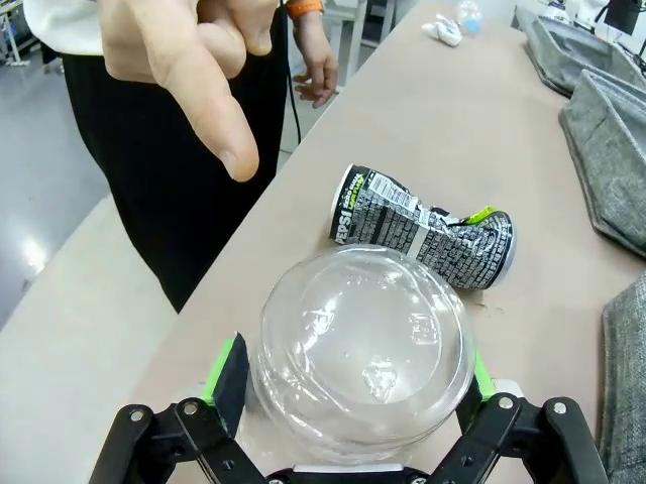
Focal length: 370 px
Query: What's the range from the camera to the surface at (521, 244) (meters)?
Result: Around 0.260 meters
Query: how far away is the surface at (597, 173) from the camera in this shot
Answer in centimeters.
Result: Around 30.0 centimeters
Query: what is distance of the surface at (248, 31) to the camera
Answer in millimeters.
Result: Around 146 millimeters
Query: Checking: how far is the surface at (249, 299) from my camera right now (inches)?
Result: Around 8.2 inches
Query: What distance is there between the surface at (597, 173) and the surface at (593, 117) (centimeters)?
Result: Around 8.3 centimeters
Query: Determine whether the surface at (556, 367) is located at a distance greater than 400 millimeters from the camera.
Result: No
